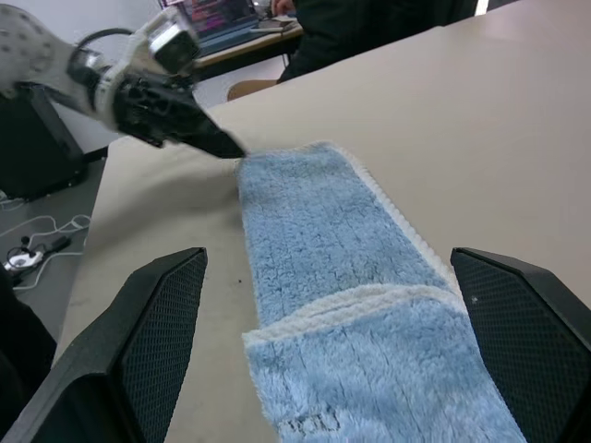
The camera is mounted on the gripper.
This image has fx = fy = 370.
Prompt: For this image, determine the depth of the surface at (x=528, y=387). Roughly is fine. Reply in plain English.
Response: Approximately 69 mm.

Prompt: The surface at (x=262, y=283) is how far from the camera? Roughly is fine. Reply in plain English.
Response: Depth: 233 mm.

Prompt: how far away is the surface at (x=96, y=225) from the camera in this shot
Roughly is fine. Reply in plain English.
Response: 365 mm.

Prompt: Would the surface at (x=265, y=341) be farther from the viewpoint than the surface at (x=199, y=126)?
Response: No.

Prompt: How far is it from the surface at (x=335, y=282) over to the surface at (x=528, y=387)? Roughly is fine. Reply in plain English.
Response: It's about 146 mm.

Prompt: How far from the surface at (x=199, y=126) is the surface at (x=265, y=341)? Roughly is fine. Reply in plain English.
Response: roughly 195 mm

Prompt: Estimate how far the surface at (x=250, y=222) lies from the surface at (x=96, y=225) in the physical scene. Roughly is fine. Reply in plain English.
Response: It comes to 180 mm.

